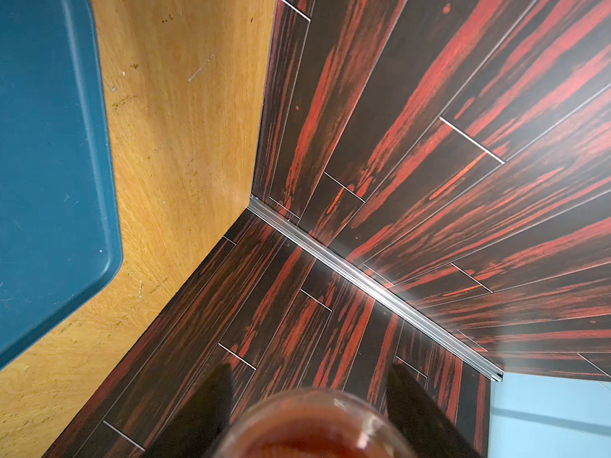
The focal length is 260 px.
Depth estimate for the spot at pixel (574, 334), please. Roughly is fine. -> around 54 centimeters
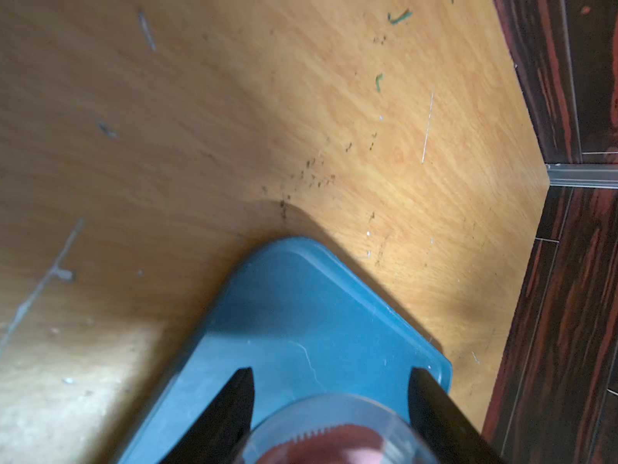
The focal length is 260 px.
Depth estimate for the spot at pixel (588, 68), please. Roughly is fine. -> around 29 centimeters
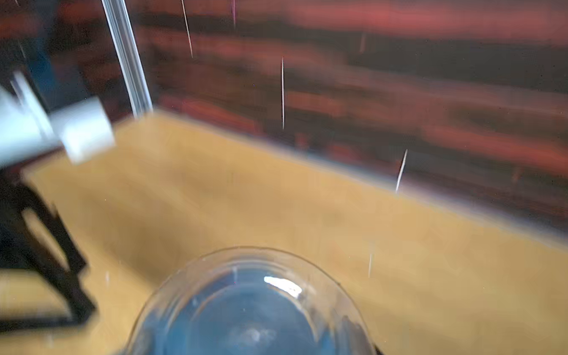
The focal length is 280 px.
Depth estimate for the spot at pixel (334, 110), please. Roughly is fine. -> around 50 centimeters
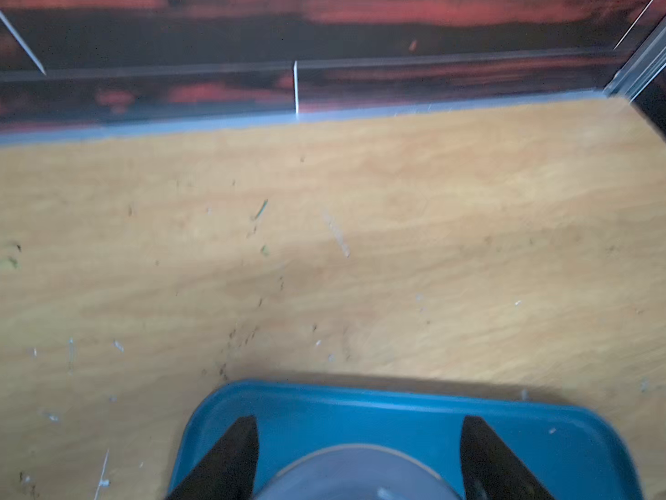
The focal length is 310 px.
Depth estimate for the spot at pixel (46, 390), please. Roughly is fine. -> around 21 centimeters
